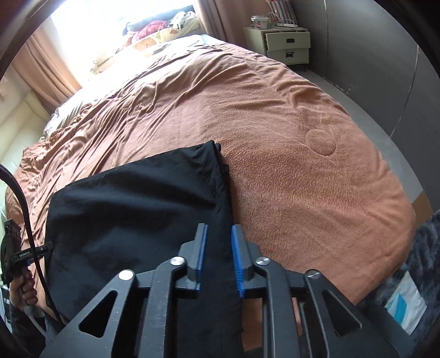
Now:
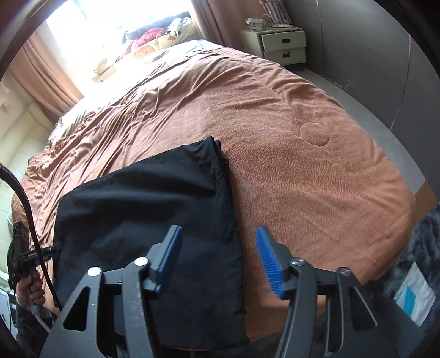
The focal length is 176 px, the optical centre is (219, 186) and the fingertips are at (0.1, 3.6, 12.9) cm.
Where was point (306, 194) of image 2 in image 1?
[310, 208]
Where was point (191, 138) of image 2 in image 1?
[189, 139]
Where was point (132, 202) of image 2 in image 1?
[125, 207]
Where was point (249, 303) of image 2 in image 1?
[246, 318]
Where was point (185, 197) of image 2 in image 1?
[182, 206]
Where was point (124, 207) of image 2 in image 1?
[116, 211]
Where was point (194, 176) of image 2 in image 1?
[192, 185]
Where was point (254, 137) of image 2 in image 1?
[257, 141]
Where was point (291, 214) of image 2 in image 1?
[293, 228]
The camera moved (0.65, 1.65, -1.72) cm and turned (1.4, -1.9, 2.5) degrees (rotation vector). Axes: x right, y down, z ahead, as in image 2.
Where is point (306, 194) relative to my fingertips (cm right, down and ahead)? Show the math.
Match in image 1: (310, 208)
Lens distortion: too large to triangulate
Depth by eye ~ 21.5 cm
Right of the camera ~ 11.7 cm
Down from the camera ~ 1.1 cm
Offset = (right, down, depth) - fingertips = (11.7, 1.1, 21.5) - (0.1, 3.6, 12.9) = (11.6, -2.5, 8.6) cm
If I closed now, would that point be between the fingertips? no
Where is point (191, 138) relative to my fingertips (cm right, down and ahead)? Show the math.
Match in image 1: (189, 139)
Lens distortion: small
Corrected for the turn = (189, 139) rotated by (-1.4, 1.9, -2.5) degrees = (193, 145)
Parallax in y = 145 - 138 = 7 px, too small to triangulate
Depth by eye ~ 31.0 cm
Right of the camera ~ -5.0 cm
Down from the camera ~ -8.7 cm
Offset = (right, down, depth) - fingertips = (-5.0, -8.7, 31.0) - (0.1, 3.6, 12.9) = (-5.1, -12.3, 18.1) cm
If I closed now, would that point be between the fingertips? no
